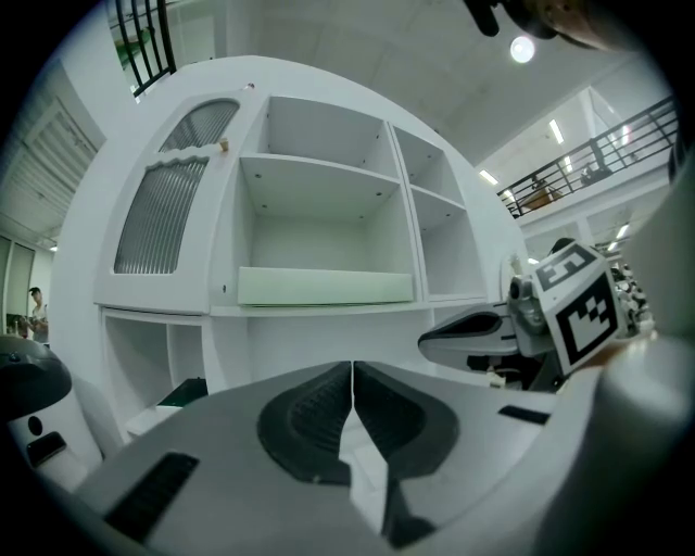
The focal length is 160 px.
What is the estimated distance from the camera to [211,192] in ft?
0.723

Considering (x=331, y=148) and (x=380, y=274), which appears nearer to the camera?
(x=380, y=274)

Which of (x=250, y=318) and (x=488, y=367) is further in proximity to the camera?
(x=250, y=318)

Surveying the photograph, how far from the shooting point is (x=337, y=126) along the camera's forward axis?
462 millimetres

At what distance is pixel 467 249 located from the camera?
0.486 meters

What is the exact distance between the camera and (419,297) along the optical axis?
0.335m

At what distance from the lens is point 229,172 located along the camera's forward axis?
0.781ft

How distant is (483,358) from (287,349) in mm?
477

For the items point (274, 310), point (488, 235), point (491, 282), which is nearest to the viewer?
point (274, 310)

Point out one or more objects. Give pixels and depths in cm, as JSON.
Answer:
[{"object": "green board", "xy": [326, 286], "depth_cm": 26.2}]

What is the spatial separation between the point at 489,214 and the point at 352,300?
5.045 ft

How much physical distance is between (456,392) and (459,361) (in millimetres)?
102

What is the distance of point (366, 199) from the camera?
0.448 meters

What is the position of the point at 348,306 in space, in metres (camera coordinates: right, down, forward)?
(-0.002, 0.048, 0.275)

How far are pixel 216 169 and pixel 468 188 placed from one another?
5.018ft

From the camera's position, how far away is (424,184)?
25.98 inches

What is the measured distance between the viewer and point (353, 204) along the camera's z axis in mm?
475

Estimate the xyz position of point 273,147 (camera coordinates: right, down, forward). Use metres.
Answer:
(-0.298, -0.518, 0.508)
